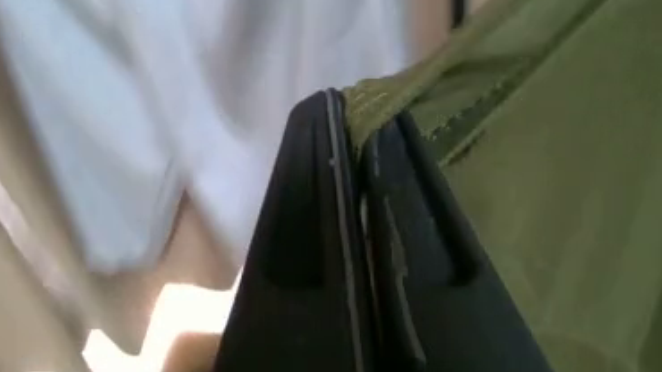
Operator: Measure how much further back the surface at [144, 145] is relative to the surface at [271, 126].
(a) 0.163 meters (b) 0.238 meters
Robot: a
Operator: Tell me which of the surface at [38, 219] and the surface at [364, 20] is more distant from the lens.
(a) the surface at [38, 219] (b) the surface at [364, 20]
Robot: a
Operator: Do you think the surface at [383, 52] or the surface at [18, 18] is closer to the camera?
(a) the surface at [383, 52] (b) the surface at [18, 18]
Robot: a
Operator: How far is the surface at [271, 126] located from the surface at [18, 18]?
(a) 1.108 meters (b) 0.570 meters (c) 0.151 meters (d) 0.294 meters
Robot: d
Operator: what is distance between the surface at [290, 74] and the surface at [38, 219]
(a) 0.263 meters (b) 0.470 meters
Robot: b
